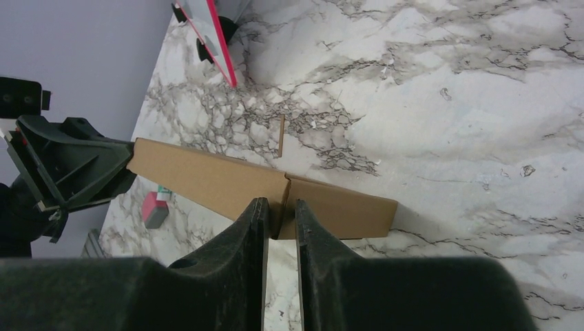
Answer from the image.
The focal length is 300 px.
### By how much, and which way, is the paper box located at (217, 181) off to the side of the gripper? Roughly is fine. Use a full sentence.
In the left-right direction, the paper box located at (217, 181) is displaced from the claw by 4 cm left.

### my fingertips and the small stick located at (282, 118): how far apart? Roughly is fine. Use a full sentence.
The separation between the fingertips and the small stick located at (282, 118) measures 21 cm.

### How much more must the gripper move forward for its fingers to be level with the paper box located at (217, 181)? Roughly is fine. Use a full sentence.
Looking down the gripper's axis, the fingertips are behind the paper box located at (217, 181) by 3 cm.

